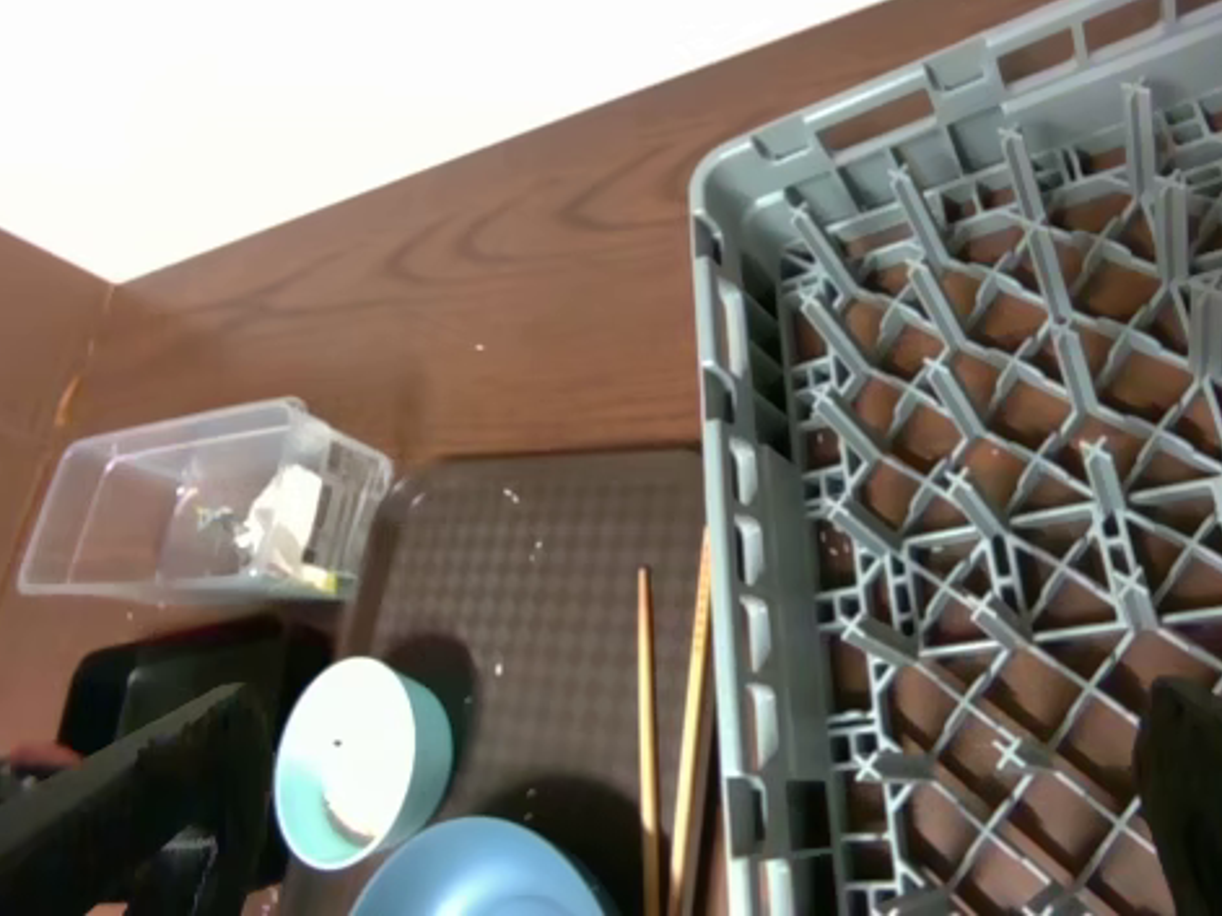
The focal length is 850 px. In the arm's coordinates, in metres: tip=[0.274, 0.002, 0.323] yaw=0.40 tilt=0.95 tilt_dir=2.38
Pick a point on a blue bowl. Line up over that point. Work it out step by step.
Blue bowl: at (483, 867)
Spot straight below the gripper: (1074, 799)
Error right in the picture ≈ -0.315 m
Error up in the picture ≈ -0.036 m
Picture right, in the arm's axes = (cos(yaw), sin(yaw)) = (cos(0.40), sin(0.40)) = (0.921, 0.389)
Picture up, in the arm's axes = (-sin(yaw), cos(yaw)) = (-0.389, 0.921)
Move = error right × picture right + error up × picture up = -0.315 × (0.921, 0.389) + (-0.036) × (-0.389, 0.921) = (-0.276, -0.156) m
New position = tip + move = (0.274, 0.002) + (-0.276, -0.156) = (-0.002, -0.154) m
Distance to move = √((-0.276)² + (-0.156)²) = 0.317 m
Already lined up (within 0.02 m)? 0.317 ≥ 0.02, so no
